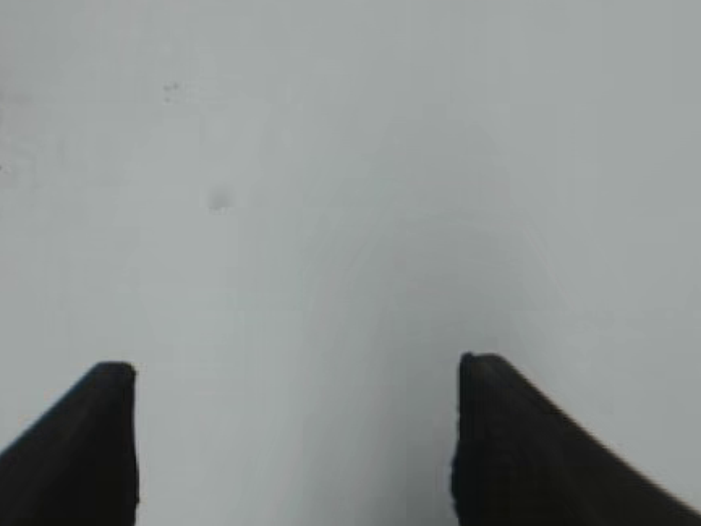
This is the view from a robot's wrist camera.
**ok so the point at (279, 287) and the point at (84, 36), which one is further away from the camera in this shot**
The point at (84, 36)

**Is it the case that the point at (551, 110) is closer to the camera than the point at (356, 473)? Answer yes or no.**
No

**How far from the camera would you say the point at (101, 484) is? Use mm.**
99 millimetres

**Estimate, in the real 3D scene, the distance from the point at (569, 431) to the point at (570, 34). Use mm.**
399 millimetres

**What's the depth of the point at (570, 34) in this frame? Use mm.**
455 millimetres

